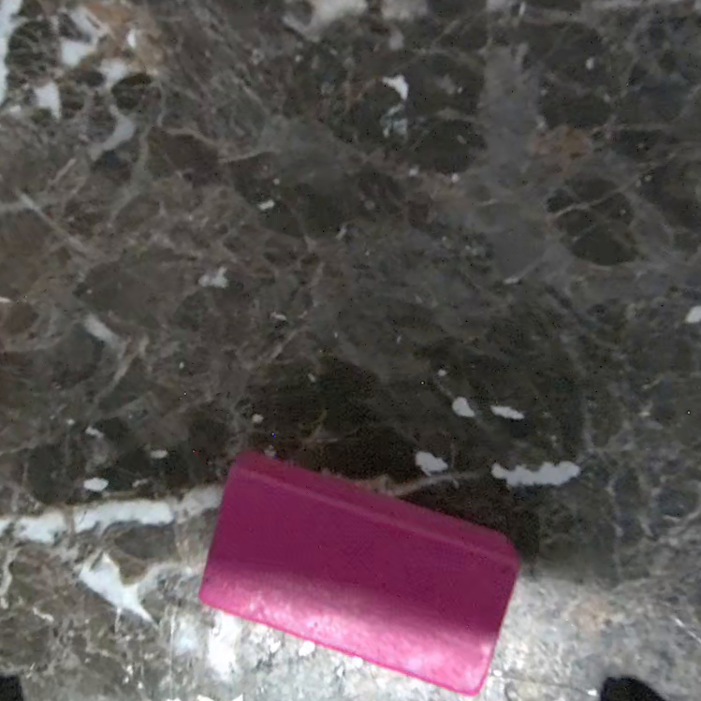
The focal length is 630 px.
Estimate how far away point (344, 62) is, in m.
0.132
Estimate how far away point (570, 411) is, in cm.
13.3
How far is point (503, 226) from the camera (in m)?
0.131
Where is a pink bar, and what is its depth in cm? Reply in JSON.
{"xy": [357, 569], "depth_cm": 12.6}
